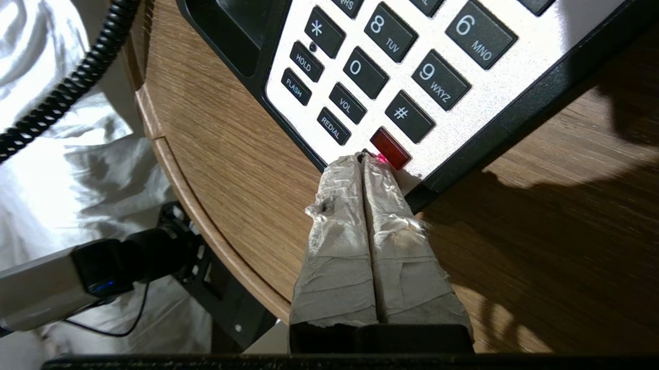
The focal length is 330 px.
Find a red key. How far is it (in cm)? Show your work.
Position in the image: (389, 148)
Edges: (375, 133), (405, 165)
Size in pixels = √((405 - 375)² + (165 - 133)²) = 44 px
Physical size ≈ 1.5 cm
Depth = focal length · physical size / size in pixels = 330 · 1.5 / 44 = 11.2 cm
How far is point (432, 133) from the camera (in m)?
0.098
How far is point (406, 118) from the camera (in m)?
0.101
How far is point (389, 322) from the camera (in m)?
0.068
